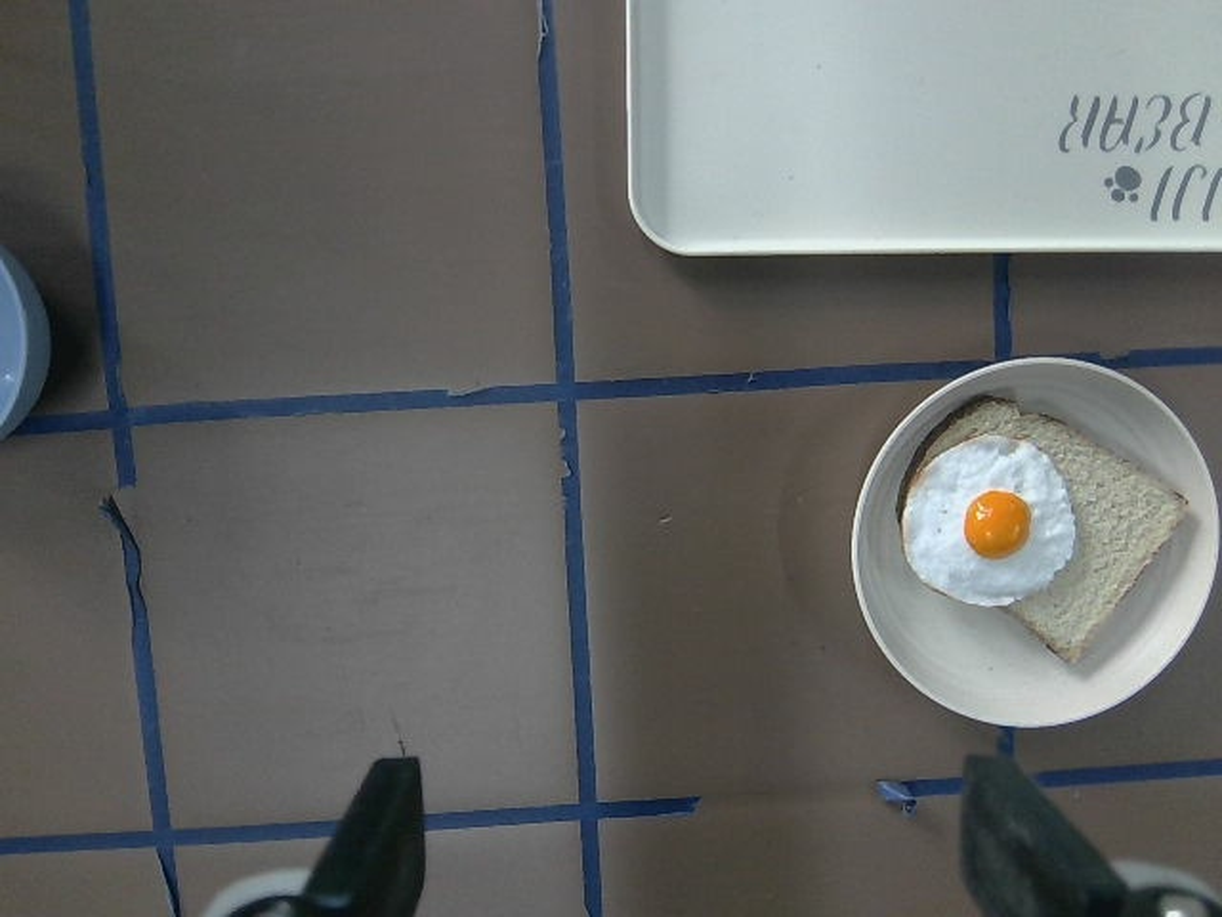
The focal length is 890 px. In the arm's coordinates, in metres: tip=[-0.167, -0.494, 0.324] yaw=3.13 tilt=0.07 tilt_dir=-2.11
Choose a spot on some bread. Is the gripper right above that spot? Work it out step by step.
Bread: pixel (1127, 514)
Going straight down, the gripper lands at: (622, 536)
Error right in the picture ≈ 0.270 m
Error up in the picture ≈ 0.007 m
Picture right, in the arm's axes = (cos(yaw), sin(yaw)) = (cos(3.13), sin(3.13)) = (-1.000, 0.012)
Picture up, in the arm's axes = (-sin(yaw), cos(yaw)) = (-0.012, -1.000)
Move = error right × picture right + error up × picture up = 0.270 × (-1.000, 0.012) + 0.007 × (-0.012, -1.000) = (-0.270, -0.004) m
Target = tip + move = (-0.167, -0.494) + (-0.270, -0.004) = (-0.437, -0.498) m
Length of the move = √((-0.270)² + (-0.004)²) = 0.270 m
Lined up (within 0.02 m)? 0.270 ≥ 0.02, so no
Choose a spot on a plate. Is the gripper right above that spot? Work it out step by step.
Plate: pixel (965, 654)
Going straight down, the gripper lands at: (622, 536)
Error right in the picture ≈ 0.190 m
Error up in the picture ≈ -0.071 m
Picture right, in the arm's axes = (cos(yaw), sin(yaw)) = (cos(3.13), sin(3.13)) = (-1.000, 0.012)
Picture up, in the arm's axes = (-sin(yaw), cos(yaw)) = (-0.012, -1.000)
Move = error right × picture right + error up × picture up = 0.190 × (-1.000, 0.012) + (-0.071) × (-0.012, -1.000) = (-0.189, 0.073) m
Target = tip + move = (-0.167, -0.494) + (-0.189, 0.073) = (-0.356, -0.421) m
Length of the move = √((-0.189)² + 0.073²) = 0.203 m
Lined up (within 0.02 m)? 0.203 ≥ 0.02, so no
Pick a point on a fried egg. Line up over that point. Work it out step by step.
Fried egg: pixel (986, 526)
Going straight down, the gripper lands at: (622, 536)
Error right in the picture ≈ 0.187 m
Error up in the picture ≈ 0.005 m
Picture right, in the arm's axes = (cos(yaw), sin(yaw)) = (cos(3.13), sin(3.13)) = (-1.000, 0.012)
Picture up, in the arm's axes = (-sin(yaw), cos(yaw)) = (-0.012, -1.000)
Move = error right × picture right + error up × picture up = 0.187 × (-1.000, 0.012) + 0.005 × (-0.012, -1.000) = (-0.187, -0.003) m
Target = tip + move = (-0.167, -0.494) + (-0.187, -0.003) = (-0.354, -0.497) m
Length of the move = √((-0.187)² + (-0.003)²) = 0.187 m
Lined up already (within 0.02 m)? 0.187 ≥ 0.02, so no
